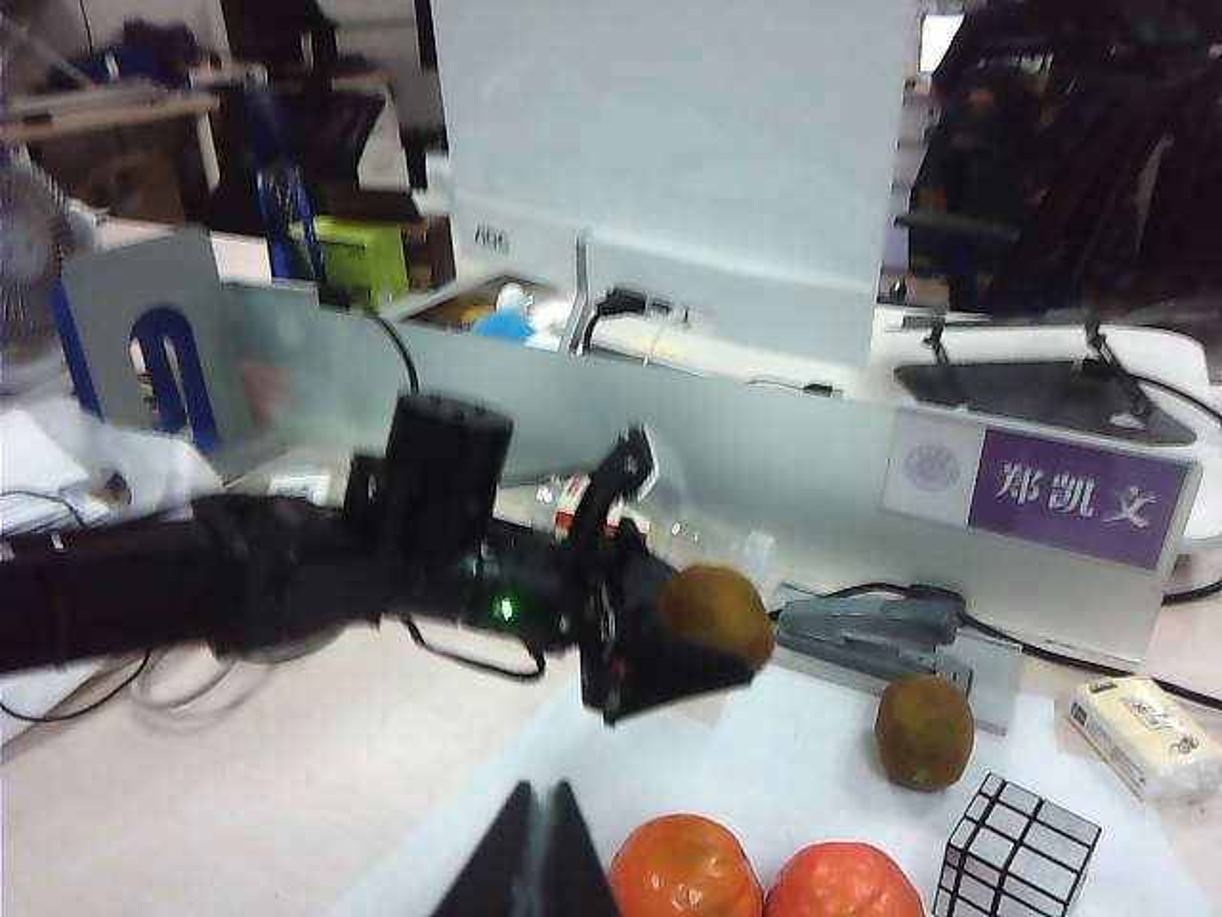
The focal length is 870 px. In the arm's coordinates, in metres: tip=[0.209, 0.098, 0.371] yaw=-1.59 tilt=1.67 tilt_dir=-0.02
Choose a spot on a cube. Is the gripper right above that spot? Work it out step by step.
Cube: at (1016, 845)
Going straight down, the gripper lands: below the picture
Error right in the picture ≈ 0.188 m
Error up in the picture ≈ 0.239 m
Picture right, in the arm's axes = (cos(yaw), sin(yaw)) = (cos(-1.59), sin(-1.59)) = (-0.019, -1.000)
Picture up, in the arm's axes = (-sin(yaw), cos(yaw)) = (1.000, -0.019)
Move = error right · picture right + error up · picture up = 0.188 · (-0.019, -1.000) + 0.239 · (1.000, -0.019) = (0.235, -0.193) m
New position = tip + move = (0.209, 0.098) + (0.235, -0.193) = (0.444, -0.095) m
Distance to move = √(0.235² + (-0.193)²) = 0.304 m
Lined up (within 0.02 m)? 0.304 ≥ 0.02, so no
